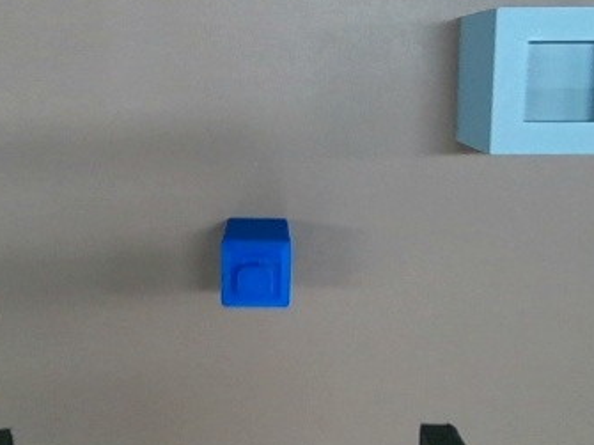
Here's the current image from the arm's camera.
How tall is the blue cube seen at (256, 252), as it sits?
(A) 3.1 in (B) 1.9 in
(A)
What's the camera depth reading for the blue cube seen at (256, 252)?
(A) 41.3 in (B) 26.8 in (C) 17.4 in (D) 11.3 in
(C)
